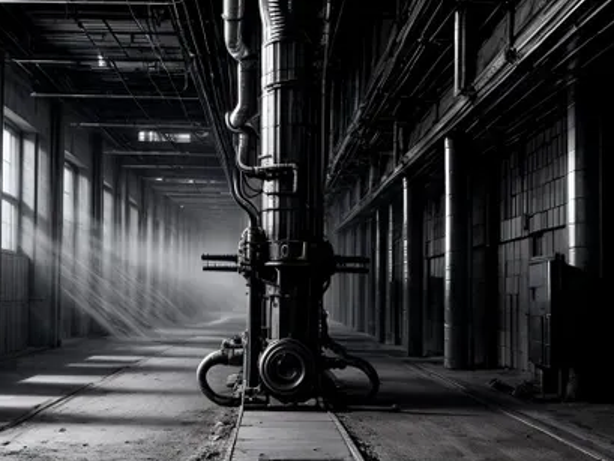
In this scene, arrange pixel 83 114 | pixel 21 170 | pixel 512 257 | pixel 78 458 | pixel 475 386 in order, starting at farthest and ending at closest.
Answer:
pixel 83 114 → pixel 21 170 → pixel 512 257 → pixel 475 386 → pixel 78 458

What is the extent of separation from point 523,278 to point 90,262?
15.1 meters

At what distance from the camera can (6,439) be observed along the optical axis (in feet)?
26.7

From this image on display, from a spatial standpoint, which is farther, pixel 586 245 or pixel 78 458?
pixel 586 245

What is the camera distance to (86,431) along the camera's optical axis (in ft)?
28.8

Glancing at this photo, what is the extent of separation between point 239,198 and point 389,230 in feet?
45.9

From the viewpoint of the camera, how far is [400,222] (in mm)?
24303

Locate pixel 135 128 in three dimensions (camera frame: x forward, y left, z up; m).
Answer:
(25.05, 5.10, 3.04)

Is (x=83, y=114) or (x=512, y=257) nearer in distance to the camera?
(x=512, y=257)

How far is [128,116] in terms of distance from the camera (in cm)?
2560

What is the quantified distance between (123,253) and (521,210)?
746 inches

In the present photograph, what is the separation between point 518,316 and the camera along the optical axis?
16.5 meters

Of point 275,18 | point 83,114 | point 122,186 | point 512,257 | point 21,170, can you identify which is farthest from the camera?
point 122,186

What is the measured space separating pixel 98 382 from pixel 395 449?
273 inches

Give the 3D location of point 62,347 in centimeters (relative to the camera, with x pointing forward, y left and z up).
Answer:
(2196, 642, -308)

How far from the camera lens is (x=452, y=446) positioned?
8409mm

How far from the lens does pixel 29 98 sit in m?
19.7

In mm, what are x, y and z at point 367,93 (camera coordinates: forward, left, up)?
(16286, -1128, 2592)

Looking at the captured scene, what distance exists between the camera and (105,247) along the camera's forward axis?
93.5 feet

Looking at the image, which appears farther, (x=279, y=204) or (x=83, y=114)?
(x=83, y=114)

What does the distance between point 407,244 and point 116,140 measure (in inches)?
464

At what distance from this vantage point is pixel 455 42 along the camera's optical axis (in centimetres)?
1158

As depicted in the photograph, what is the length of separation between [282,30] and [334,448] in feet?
17.7
